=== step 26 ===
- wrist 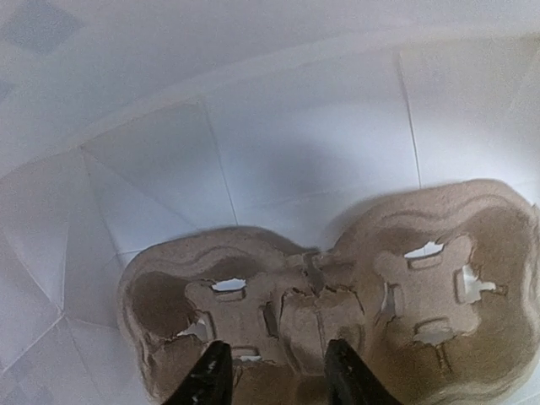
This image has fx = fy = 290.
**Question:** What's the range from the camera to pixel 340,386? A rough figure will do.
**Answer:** 0.07 meters

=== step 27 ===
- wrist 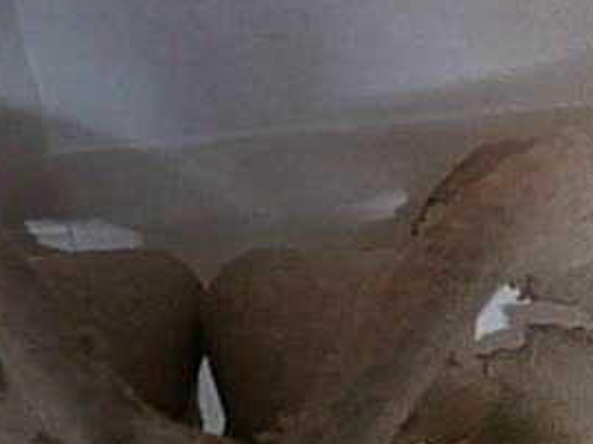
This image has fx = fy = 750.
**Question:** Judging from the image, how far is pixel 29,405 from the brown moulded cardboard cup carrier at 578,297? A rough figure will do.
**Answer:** 0.08 meters

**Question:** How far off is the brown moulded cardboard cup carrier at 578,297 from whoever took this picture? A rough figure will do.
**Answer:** 0.11 meters

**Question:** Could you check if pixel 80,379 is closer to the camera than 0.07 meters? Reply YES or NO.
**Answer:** NO

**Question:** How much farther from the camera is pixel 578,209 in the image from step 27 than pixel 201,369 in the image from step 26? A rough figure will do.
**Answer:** 0.02 meters

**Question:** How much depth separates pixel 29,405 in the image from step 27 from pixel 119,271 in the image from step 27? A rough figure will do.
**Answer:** 0.02 meters

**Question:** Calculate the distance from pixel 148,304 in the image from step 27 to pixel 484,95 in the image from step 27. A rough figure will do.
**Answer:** 0.08 meters

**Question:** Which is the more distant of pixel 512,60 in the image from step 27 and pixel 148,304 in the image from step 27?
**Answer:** Pixel 512,60 in the image from step 27

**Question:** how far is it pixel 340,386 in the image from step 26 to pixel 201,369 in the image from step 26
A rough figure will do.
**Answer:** 0.04 meters

